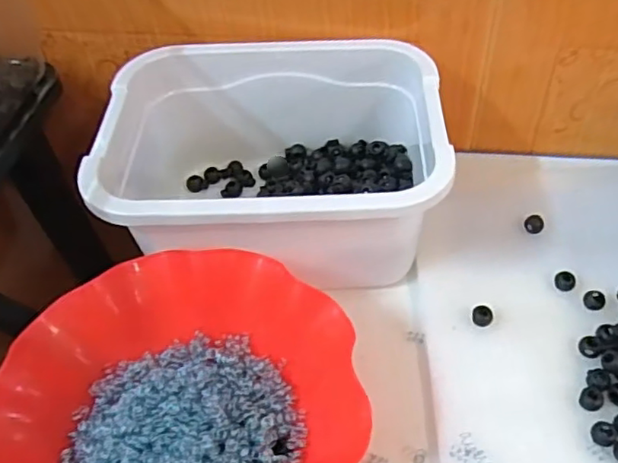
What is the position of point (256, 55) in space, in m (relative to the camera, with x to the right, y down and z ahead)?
(-0.043, -0.147, 0.512)

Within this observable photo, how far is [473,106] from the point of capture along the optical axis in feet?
1.78

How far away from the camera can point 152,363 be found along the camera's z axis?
434 millimetres

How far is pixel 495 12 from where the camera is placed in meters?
0.47

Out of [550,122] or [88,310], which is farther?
[550,122]

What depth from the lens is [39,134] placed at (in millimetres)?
546

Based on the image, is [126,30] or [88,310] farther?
[126,30]

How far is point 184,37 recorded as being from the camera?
21.51 inches

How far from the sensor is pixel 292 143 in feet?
1.87

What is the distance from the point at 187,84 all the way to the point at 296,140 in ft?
0.36

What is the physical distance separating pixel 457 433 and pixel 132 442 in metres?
0.20

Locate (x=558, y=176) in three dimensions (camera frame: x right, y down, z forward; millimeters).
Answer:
(229, -50, 539)

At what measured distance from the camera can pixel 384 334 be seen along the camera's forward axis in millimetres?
453

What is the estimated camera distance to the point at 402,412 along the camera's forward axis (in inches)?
16.29

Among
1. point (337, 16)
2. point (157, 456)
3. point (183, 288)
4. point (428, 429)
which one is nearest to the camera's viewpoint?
point (157, 456)

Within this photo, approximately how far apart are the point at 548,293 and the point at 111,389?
1.071ft

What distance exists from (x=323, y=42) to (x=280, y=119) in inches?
3.25

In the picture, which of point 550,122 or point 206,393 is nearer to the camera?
point 206,393

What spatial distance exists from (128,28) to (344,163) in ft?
0.72

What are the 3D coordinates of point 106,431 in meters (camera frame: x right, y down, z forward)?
(-0.125, 0.125, 0.381)

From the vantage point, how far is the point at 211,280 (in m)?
0.44

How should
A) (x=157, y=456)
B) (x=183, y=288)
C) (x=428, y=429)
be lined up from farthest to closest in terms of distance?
(x=183, y=288), (x=428, y=429), (x=157, y=456)

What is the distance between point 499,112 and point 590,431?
0.951 feet
